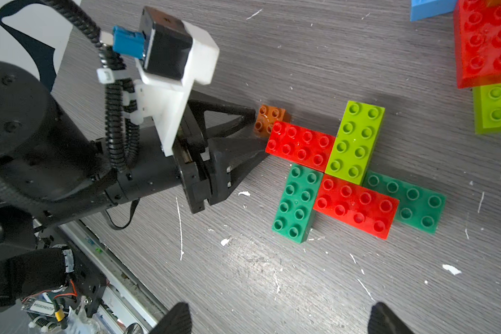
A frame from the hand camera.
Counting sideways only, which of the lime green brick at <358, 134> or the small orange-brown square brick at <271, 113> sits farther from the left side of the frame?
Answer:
the lime green brick
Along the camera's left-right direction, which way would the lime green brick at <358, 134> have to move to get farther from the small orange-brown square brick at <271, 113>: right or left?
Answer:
right
